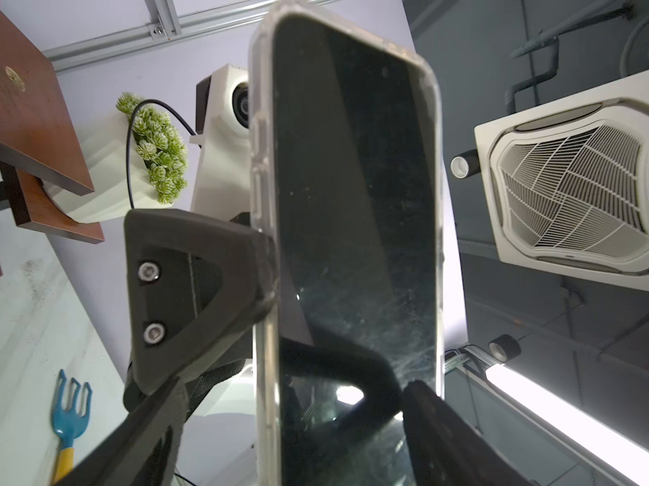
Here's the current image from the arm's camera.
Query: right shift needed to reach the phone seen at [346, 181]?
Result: Yes.
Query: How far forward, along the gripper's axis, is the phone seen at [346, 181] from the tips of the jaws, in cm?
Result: About 2.1cm.
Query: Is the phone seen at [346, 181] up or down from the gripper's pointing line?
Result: Up.
